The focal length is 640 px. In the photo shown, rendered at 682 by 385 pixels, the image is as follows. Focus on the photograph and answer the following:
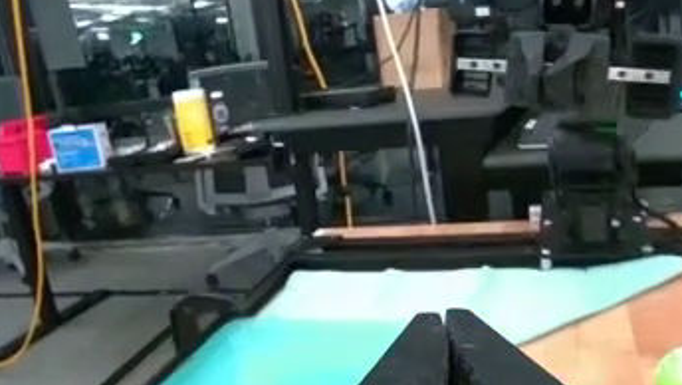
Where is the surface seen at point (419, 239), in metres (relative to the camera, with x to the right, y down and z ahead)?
(0.104, 0.061, 0.835)

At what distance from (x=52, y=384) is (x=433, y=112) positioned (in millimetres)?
1987

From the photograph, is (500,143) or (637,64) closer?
(637,64)

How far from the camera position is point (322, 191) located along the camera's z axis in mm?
2784

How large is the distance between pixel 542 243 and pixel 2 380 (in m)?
2.425

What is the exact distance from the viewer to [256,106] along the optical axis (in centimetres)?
239.6

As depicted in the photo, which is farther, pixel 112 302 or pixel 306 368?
pixel 112 302

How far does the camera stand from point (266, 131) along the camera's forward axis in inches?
47.86

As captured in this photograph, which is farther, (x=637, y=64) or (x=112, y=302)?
(x=112, y=302)

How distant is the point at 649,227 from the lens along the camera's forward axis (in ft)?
2.375

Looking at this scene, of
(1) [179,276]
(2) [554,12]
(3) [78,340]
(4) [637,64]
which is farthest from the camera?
(1) [179,276]

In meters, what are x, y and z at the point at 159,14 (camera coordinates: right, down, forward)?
(-1.026, -1.007, 3.793)

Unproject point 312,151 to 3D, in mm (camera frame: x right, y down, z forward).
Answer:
(-50, -73, 1187)

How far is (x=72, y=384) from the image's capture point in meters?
2.389

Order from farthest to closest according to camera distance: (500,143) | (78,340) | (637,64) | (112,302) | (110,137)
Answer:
(112,302)
(78,340)
(110,137)
(500,143)
(637,64)

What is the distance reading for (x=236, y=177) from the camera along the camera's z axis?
3.192 m

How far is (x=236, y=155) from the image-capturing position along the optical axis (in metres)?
2.104

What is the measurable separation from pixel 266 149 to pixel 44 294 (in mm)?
1510

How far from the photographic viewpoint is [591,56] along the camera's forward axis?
0.489 meters

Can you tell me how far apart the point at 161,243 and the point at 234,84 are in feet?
5.800

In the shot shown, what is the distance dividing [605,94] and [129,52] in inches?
146.37

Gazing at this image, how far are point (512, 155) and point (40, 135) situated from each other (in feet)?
6.297

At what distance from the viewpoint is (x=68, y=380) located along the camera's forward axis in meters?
2.431
